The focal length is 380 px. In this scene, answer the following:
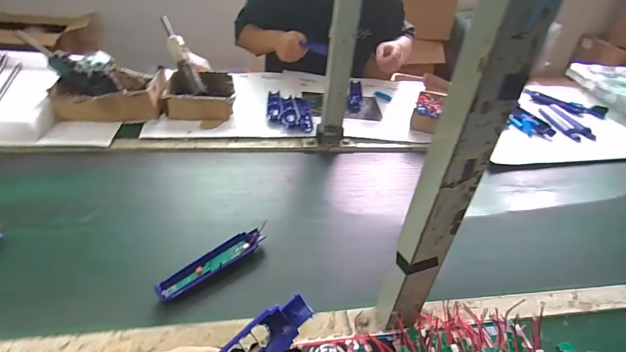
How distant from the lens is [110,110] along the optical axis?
0.81 metres

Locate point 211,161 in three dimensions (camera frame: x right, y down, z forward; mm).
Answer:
(-209, -30, 771)

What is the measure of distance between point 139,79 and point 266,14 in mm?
453

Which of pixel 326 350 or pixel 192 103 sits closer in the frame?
pixel 326 350

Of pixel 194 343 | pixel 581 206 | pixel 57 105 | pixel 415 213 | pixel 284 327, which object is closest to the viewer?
pixel 284 327

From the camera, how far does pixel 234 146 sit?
817mm

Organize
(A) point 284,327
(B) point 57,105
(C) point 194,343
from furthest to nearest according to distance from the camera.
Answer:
(B) point 57,105 → (C) point 194,343 → (A) point 284,327

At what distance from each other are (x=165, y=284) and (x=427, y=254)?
1.121 ft

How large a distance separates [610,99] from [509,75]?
4.557 ft

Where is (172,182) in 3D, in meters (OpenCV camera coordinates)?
(-0.266, 0.013, 0.712)

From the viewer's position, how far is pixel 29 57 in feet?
3.36

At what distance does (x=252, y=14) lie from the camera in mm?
1217

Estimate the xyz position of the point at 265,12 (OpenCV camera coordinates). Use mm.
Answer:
(-148, -517, 1185)

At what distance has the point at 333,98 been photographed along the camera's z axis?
0.78 metres

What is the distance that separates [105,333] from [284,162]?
42.6 centimetres

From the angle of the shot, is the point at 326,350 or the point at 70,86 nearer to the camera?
the point at 326,350

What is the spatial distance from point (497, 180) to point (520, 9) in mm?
685

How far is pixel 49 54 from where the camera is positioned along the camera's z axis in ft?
2.73

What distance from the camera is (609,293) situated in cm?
59.2

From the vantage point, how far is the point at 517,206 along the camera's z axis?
2.476ft

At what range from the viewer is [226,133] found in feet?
2.82

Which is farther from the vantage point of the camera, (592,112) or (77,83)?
(592,112)

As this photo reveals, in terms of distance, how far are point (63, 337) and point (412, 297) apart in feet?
1.38
